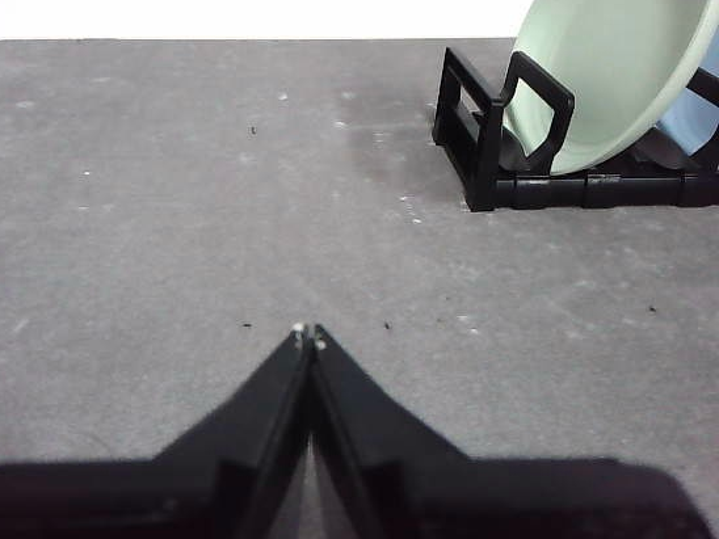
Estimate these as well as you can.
Prompt: Gripper needs clearance from the plate at (621, 21). Right or left?
Response: Left.

Prompt: If the gripper has to reach the plate at (621, 21), which way should it move vertically in the image, up or down?
Response: Up.

Prompt: The plate at (621, 21) remains still. In the picture, must the rack at (654, 172) travel down or up to get to it?
Response: Up.

Prompt: Is the rack at (654, 172) to the right or left of the gripper in the image?
Response: Right.

